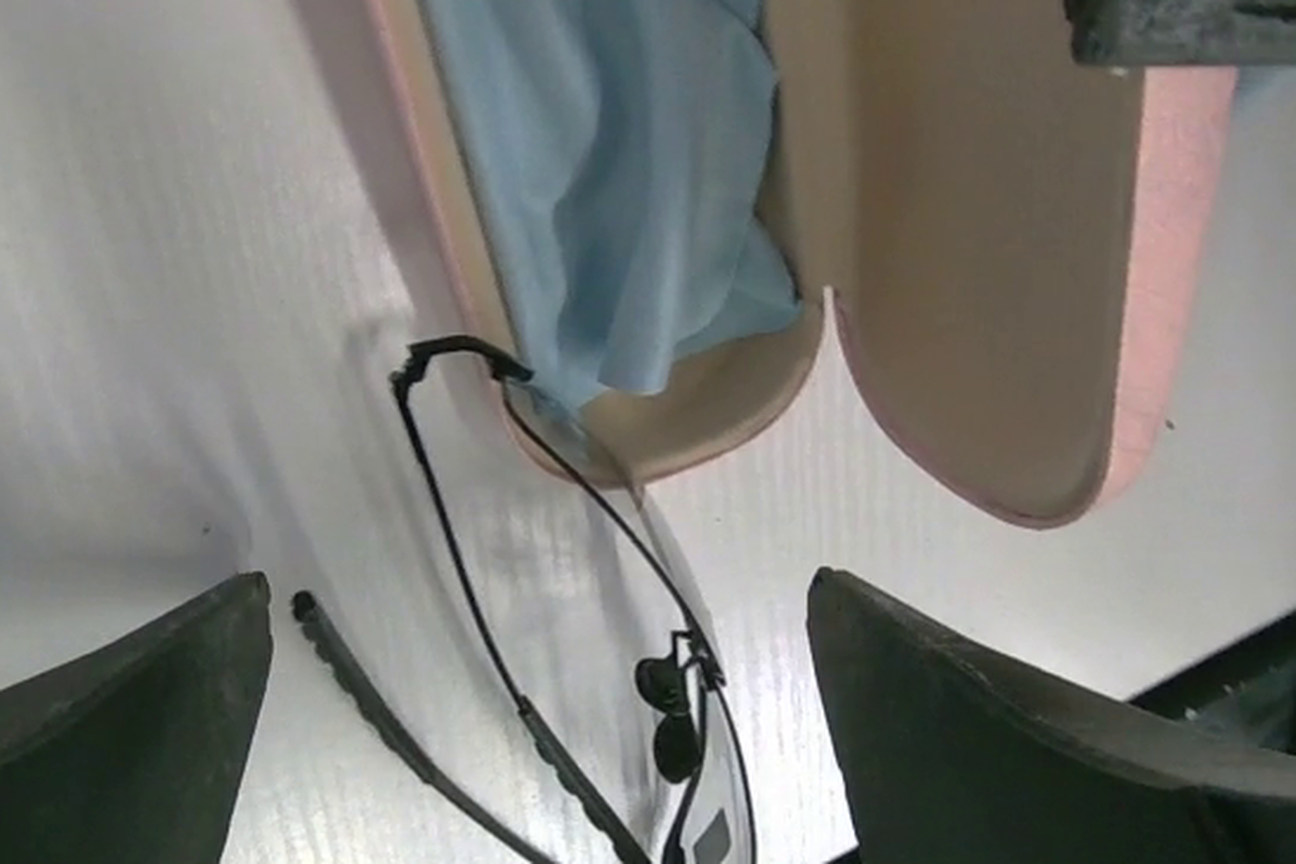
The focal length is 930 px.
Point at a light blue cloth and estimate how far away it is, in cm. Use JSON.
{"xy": [612, 81], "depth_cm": 13.9}
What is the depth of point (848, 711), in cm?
13.2
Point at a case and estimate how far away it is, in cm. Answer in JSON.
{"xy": [990, 201], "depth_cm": 12.1}
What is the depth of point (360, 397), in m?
0.16
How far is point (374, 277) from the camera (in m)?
0.15
